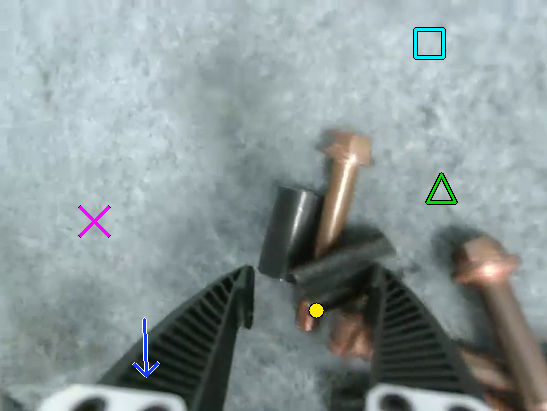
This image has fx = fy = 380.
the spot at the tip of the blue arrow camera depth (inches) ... 3
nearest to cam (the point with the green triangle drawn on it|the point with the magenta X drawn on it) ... point with the green triangle drawn on it
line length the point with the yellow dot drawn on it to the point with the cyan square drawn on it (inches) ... 4
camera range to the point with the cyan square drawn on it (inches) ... 5
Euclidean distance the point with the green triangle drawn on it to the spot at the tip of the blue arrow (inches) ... 4
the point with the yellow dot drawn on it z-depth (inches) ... 5
